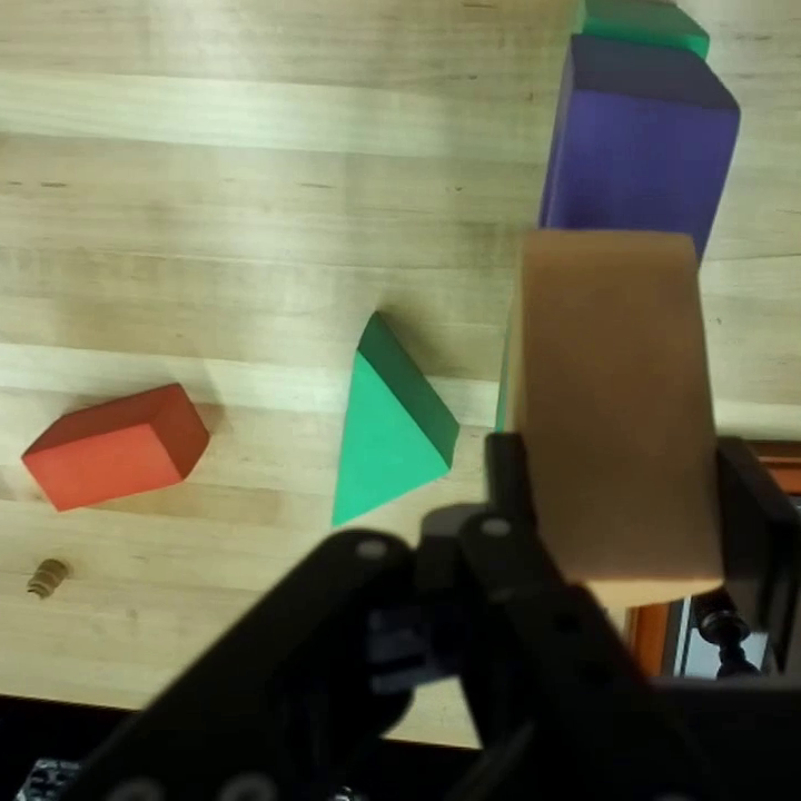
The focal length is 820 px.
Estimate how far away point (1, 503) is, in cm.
46.6
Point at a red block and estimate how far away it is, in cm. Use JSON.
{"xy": [106, 458], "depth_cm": 38.9}
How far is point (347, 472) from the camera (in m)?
0.377
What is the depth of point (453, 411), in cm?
40.0
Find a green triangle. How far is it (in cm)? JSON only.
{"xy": [385, 445], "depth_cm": 36.7}
